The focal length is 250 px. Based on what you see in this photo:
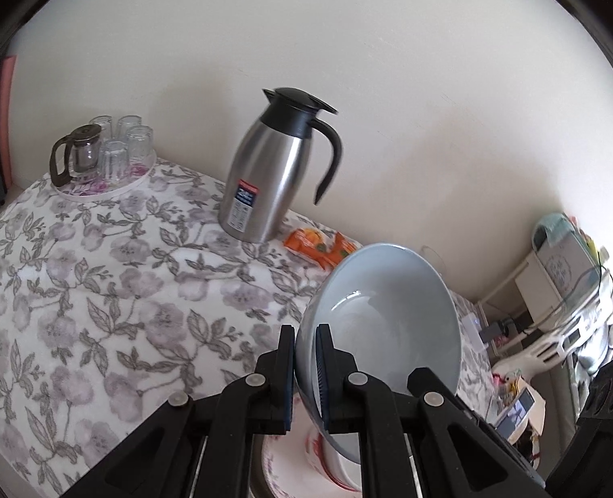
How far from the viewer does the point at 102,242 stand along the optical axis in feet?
1.001

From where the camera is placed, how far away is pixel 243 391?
0.066m

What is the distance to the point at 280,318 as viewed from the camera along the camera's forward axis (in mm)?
365

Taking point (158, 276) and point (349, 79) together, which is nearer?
point (158, 276)

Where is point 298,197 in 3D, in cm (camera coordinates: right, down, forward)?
(-1.9, -12.2, 58.2)

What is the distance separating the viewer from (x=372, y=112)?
0.441m

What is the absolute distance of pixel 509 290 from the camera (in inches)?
26.92

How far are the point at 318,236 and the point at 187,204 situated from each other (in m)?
0.268

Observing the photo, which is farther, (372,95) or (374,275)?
(372,95)

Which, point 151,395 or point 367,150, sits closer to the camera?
point 151,395

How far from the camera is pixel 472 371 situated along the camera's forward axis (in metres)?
0.458

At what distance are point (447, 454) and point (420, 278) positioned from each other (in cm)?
11.3

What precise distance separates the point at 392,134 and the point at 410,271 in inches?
16.95

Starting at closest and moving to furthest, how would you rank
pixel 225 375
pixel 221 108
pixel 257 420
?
pixel 257 420 → pixel 225 375 → pixel 221 108

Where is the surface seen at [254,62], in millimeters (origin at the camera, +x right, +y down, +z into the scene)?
(-103, -383, 392)

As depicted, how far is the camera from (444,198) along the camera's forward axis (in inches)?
21.05

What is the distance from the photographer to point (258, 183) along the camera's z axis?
37.3 centimetres

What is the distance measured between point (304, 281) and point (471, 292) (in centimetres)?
64.7

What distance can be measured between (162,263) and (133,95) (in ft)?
1.558

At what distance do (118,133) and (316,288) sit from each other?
21.23 inches

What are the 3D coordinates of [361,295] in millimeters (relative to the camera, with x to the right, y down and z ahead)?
(34, 28, 148)

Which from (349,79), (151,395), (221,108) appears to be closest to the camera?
(151,395)

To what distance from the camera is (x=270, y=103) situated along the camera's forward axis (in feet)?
1.068
